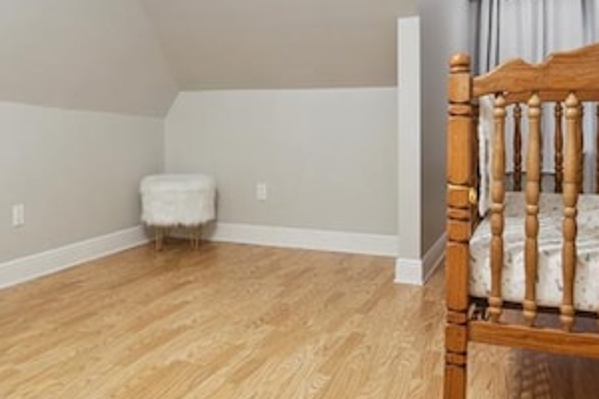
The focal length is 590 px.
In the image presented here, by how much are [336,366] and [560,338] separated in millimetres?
891

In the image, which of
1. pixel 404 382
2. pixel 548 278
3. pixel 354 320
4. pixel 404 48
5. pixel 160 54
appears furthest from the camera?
pixel 160 54

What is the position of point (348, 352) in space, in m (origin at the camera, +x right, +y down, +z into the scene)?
(0.19, 0.59, 2.42)

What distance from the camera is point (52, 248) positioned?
3599mm

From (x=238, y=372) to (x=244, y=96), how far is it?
257 cm

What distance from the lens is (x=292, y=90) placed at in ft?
13.8

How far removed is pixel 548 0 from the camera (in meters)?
5.31

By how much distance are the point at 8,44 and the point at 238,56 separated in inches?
59.2

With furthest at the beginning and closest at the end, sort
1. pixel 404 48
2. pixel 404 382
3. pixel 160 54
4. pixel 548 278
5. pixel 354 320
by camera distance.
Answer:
pixel 160 54 > pixel 404 48 > pixel 354 320 > pixel 404 382 > pixel 548 278

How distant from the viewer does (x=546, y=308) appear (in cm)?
169

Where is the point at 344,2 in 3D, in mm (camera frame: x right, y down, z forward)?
(263, -1162, 3337)

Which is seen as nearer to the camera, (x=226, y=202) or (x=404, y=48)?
(x=404, y=48)

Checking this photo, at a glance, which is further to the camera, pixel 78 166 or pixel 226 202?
pixel 226 202

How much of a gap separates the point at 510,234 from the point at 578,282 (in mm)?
238

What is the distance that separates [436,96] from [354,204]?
932 millimetres

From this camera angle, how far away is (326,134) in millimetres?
4180

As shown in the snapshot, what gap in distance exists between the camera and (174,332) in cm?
260

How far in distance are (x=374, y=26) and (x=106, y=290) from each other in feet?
7.08

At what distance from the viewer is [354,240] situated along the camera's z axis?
4.17 meters

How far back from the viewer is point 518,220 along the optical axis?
2.00m

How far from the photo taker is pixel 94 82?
3706 millimetres

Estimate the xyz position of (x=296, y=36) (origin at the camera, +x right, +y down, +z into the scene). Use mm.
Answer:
(-21, -1060, 3686)

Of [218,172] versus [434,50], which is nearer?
[434,50]
